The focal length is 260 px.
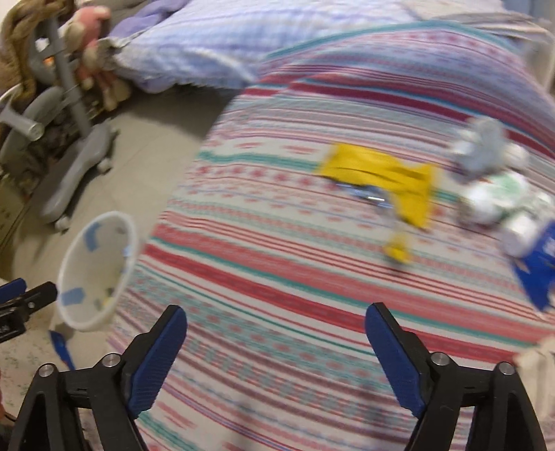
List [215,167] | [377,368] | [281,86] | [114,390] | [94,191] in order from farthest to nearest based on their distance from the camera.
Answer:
[94,191] → [281,86] → [215,167] → [377,368] → [114,390]

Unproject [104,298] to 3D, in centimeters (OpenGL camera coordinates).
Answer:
(-31.4, -11.4, -38.0)

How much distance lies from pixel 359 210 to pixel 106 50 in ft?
4.707

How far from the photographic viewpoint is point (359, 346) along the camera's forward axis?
177 mm

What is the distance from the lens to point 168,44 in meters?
0.620

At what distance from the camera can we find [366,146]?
27.6 cm

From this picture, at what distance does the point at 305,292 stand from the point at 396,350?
144mm

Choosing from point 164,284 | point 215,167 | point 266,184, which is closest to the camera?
point 164,284

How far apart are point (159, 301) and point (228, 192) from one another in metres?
0.137

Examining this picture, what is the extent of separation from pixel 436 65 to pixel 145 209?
0.824 meters

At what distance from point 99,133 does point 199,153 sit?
1014 millimetres

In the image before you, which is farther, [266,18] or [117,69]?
[117,69]

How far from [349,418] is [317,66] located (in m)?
0.427

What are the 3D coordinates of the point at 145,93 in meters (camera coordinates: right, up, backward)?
(-0.817, 0.862, -1.261)

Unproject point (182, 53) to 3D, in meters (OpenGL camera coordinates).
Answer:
(-0.287, 0.539, -0.595)

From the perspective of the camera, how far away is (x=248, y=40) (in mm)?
445

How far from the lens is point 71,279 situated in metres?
0.316

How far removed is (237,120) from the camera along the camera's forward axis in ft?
1.169

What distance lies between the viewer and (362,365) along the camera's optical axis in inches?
6.67

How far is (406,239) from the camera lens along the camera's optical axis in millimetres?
212

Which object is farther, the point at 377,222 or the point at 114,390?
the point at 377,222

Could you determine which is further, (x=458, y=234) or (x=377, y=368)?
(x=458, y=234)

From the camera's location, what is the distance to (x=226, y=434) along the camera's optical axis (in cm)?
15.7
